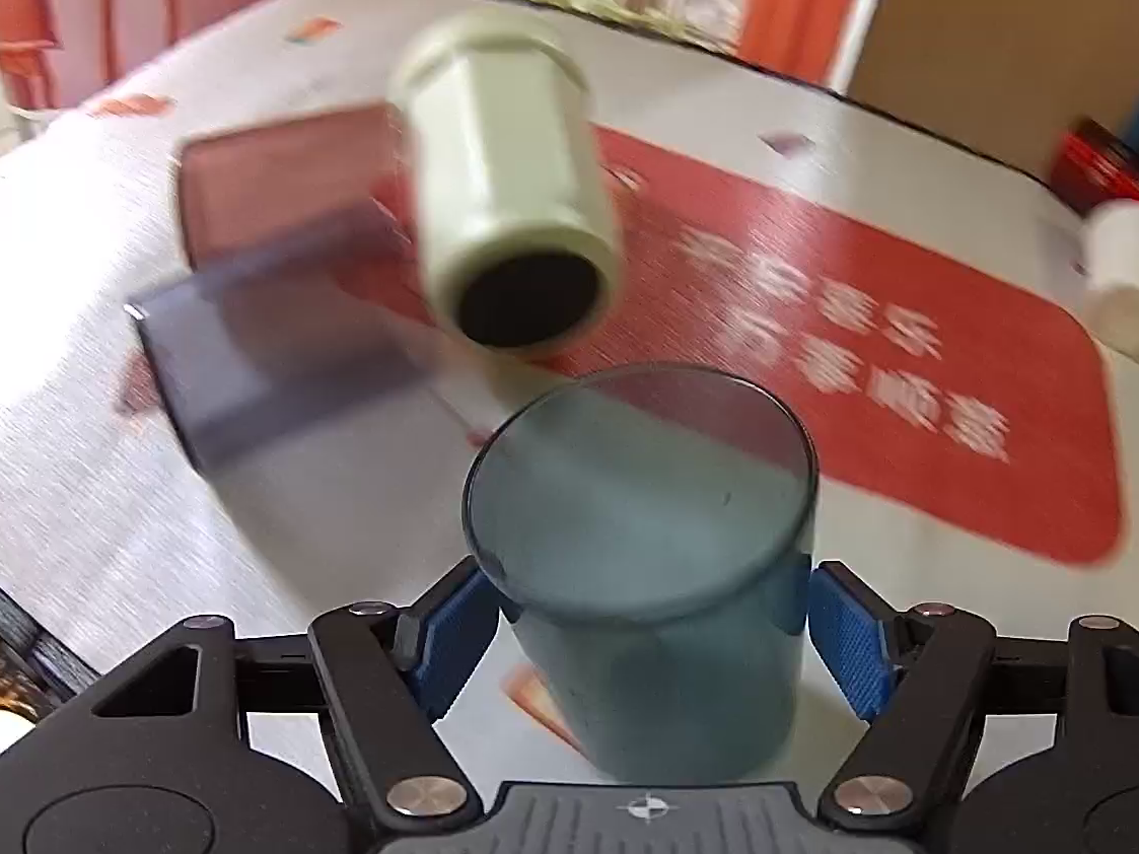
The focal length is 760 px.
The pale green cylindrical tumbler measures 0.072 meters across.
The range from the camera to the smoky grey translucent cup is 0.217 meters.
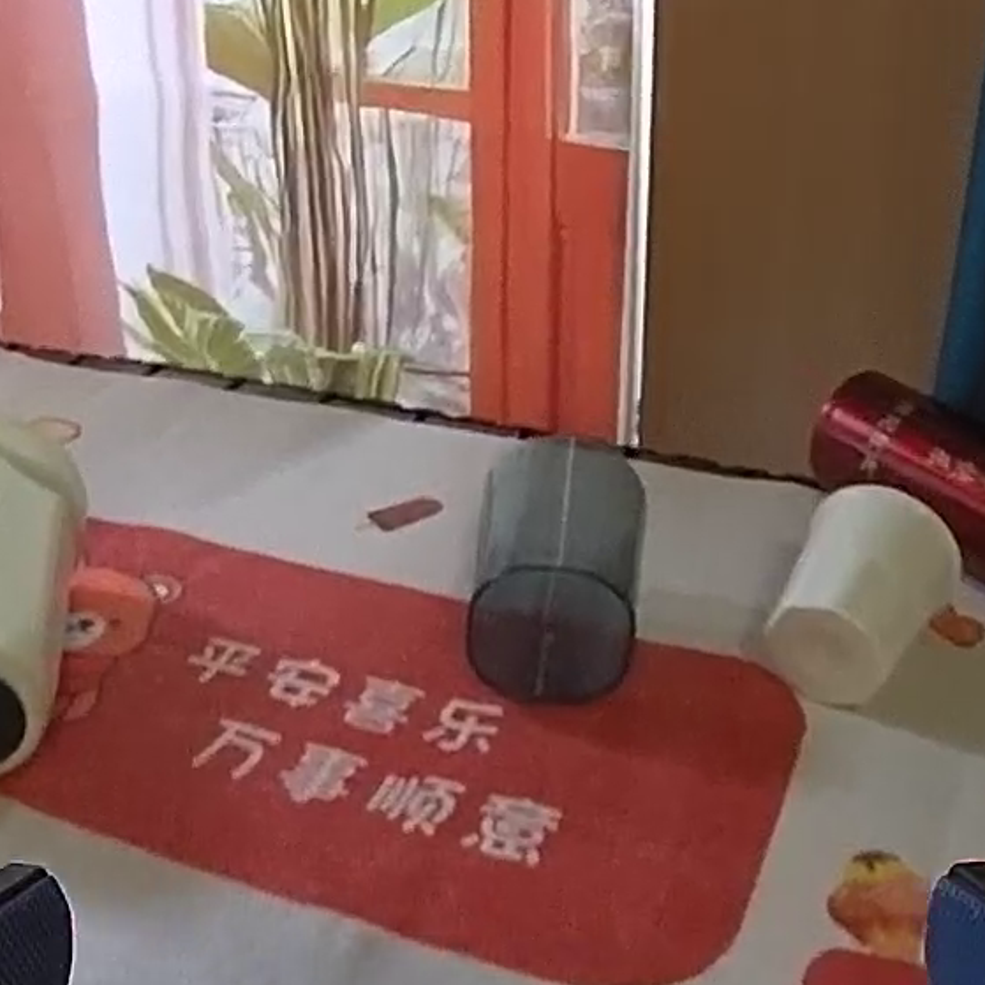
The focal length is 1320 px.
The dark grey cup at (557, 577) measures 0.061 meters across.
The range from the camera to the dark grey cup at (557, 577) is 0.471 meters.
